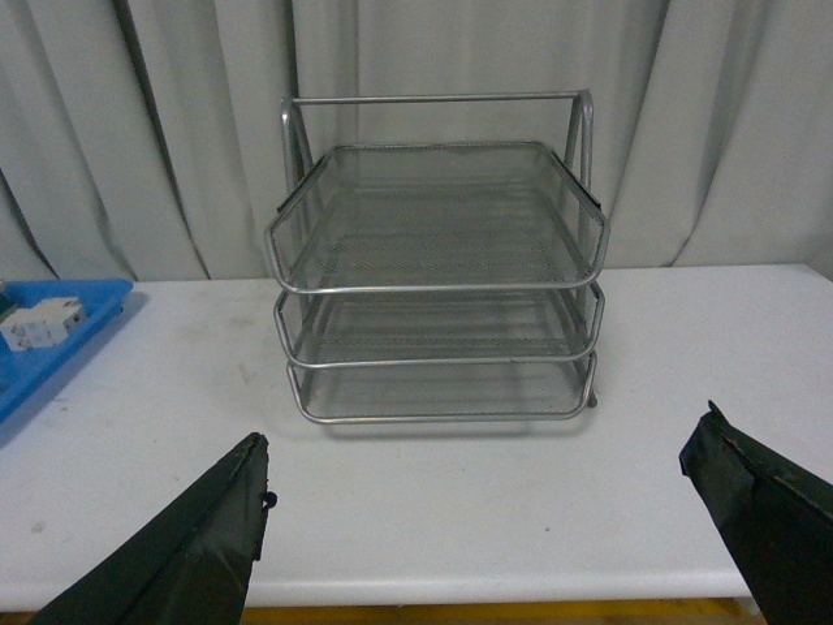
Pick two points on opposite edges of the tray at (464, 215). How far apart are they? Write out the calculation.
True size ~ 25.8 cm
Edge pixels: (273, 221), (601, 214)
Apparent size = sqrt((601 - 273)**2 + (221 - 214)**2) = 328 px
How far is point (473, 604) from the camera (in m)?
0.353
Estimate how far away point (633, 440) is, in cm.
45.7
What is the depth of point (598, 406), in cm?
49.8
